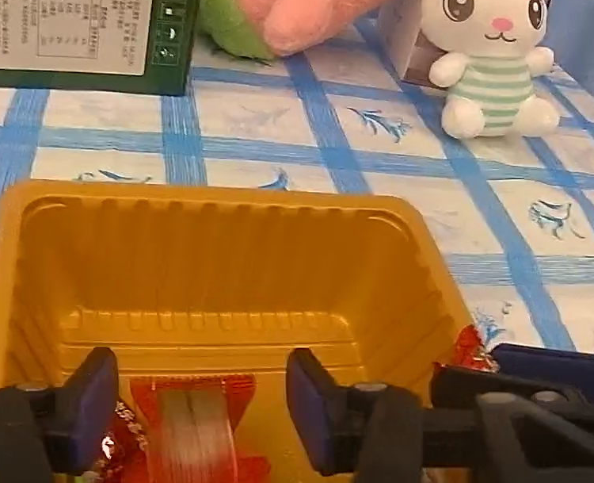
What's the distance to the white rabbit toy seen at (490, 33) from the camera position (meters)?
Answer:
about 0.470 meters
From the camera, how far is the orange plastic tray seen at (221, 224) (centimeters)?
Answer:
about 28.9 centimeters
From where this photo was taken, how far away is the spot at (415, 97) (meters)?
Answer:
about 0.559 meters
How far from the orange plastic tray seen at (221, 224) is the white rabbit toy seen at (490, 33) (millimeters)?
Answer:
about 323 millimeters
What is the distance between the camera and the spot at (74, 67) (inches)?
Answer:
about 16.5 inches
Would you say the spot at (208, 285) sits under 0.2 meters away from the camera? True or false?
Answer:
false
